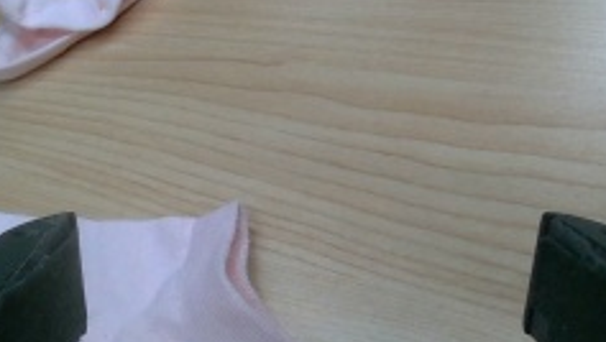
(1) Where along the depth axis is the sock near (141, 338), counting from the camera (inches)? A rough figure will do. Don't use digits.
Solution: six inches
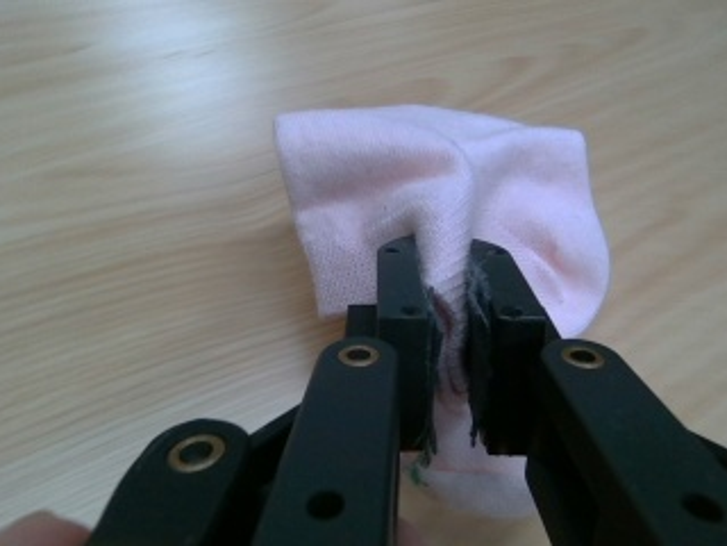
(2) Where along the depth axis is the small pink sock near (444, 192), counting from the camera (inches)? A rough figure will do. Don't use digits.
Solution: four inches
